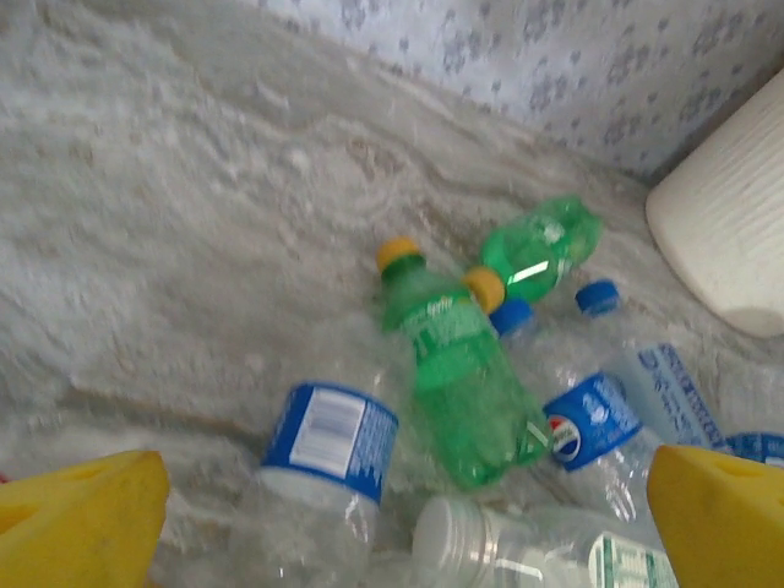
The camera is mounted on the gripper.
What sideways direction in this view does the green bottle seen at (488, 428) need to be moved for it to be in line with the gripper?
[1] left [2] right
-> 1
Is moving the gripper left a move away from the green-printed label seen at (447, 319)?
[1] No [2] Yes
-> 2
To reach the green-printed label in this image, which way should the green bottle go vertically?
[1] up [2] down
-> 1
